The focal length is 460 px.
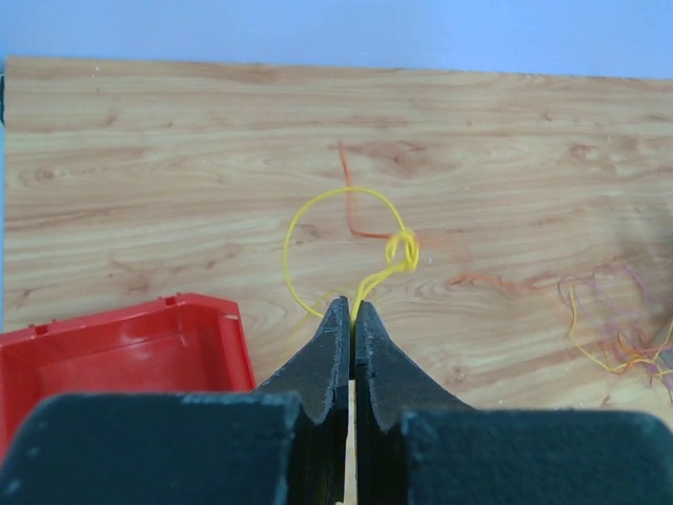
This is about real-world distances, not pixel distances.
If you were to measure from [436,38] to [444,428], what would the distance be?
0.671 metres

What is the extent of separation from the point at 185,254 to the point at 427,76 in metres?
0.432

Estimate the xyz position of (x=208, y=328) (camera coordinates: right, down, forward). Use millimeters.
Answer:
(-115, 69, 417)

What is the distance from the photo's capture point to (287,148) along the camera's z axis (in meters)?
0.547

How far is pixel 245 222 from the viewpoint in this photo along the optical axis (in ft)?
1.624

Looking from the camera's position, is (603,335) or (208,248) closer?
(208,248)

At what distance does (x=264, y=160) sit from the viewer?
53.2 cm

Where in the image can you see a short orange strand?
(349, 210)

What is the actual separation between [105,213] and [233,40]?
0.255 m

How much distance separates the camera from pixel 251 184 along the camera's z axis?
1.690 ft

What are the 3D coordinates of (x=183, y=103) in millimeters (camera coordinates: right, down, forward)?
(-177, -172, 535)

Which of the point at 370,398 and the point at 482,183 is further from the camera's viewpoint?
the point at 482,183

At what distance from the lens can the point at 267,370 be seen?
0.439 meters

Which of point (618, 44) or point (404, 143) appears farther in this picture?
point (618, 44)

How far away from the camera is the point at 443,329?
1.652 feet

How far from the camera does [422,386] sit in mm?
80

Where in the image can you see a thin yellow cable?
(402, 249)

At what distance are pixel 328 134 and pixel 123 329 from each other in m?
0.332

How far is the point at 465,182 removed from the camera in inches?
23.53
